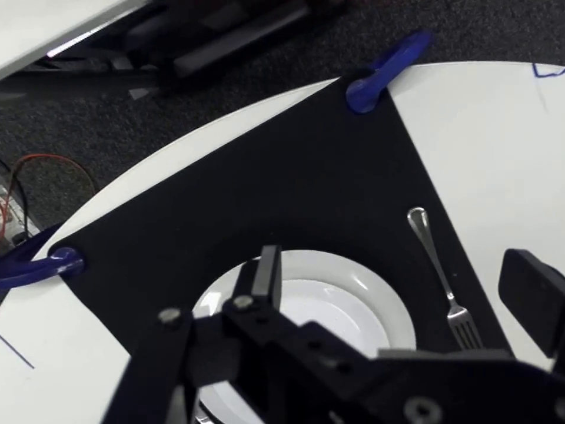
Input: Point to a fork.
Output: <433, 254>
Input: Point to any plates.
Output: <345, 307>
